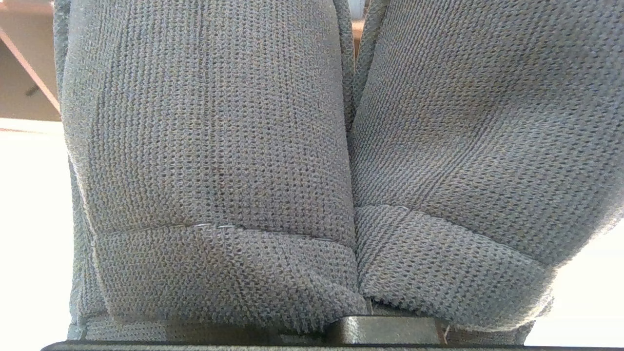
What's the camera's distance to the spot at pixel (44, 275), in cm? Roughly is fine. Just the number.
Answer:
69
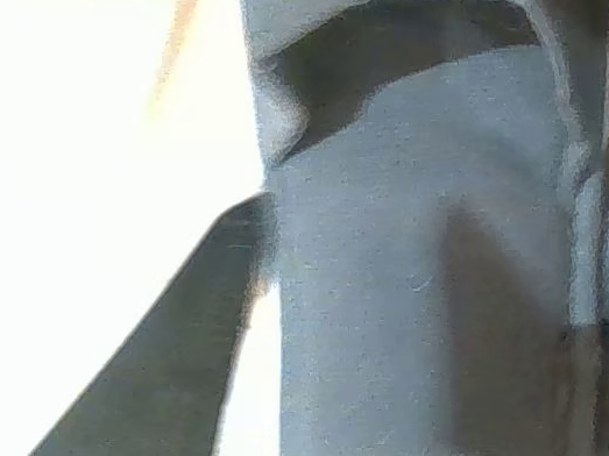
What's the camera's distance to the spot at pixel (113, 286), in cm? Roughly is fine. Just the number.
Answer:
32
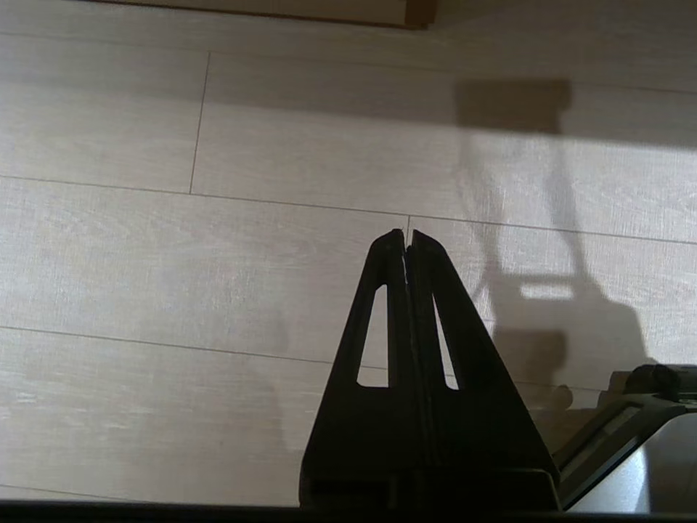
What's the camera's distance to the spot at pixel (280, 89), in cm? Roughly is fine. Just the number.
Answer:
64
